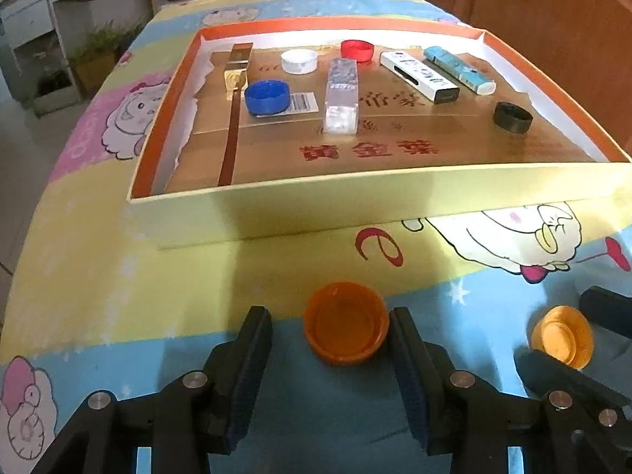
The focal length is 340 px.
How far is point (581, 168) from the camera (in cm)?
15.2
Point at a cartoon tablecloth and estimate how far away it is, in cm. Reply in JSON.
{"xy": [131, 302], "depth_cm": 12.5}
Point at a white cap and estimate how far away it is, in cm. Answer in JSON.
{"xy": [299, 61], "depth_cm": 24.4}
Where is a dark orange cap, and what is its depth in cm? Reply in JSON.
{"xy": [345, 322], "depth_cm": 12.0}
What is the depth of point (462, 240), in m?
0.155
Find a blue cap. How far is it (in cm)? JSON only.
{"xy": [267, 96], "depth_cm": 20.2}
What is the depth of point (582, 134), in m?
0.205
